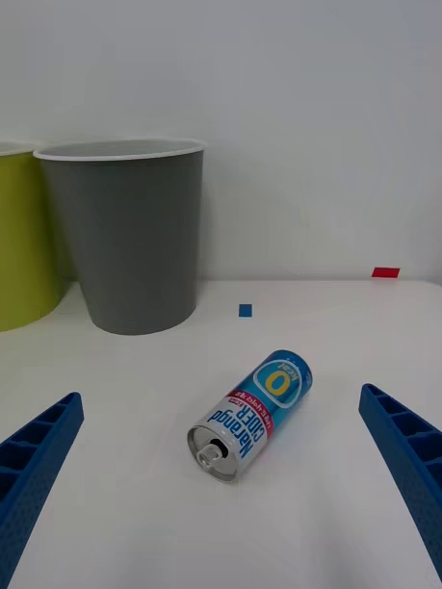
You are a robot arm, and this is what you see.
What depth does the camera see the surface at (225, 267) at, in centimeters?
65.3 centimeters

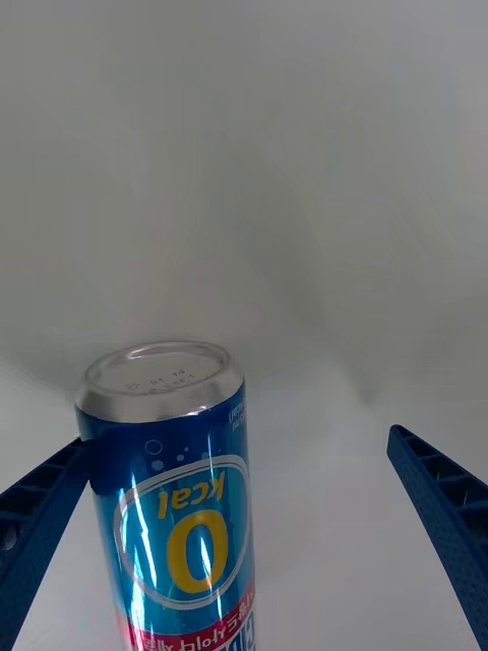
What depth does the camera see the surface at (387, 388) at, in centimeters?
15.3 centimeters

